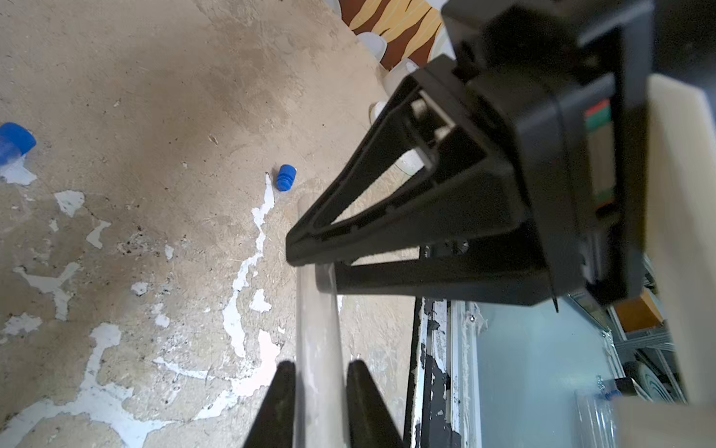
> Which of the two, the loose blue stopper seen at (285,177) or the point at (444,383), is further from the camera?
the point at (444,383)
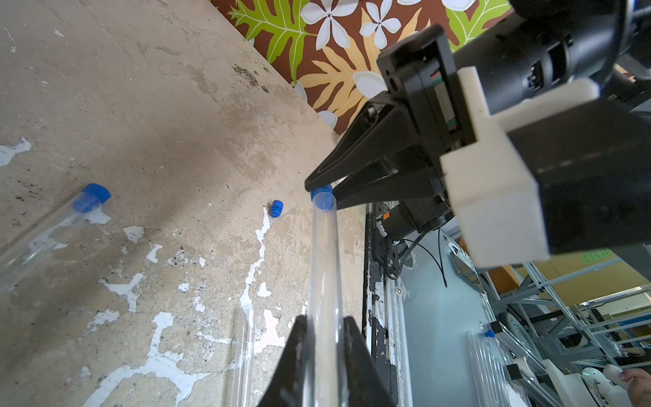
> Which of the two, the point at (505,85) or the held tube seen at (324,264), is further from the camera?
the point at (505,85)
